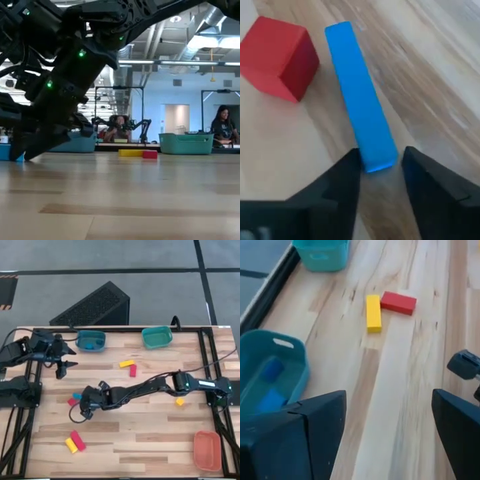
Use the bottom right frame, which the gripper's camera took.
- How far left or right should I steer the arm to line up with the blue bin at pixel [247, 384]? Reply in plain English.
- Laterally, the blue bin at pixel [247, 384] lies away from the gripper tips by 193 millimeters to the left.
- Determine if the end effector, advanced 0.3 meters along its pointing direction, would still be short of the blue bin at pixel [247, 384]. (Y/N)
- N
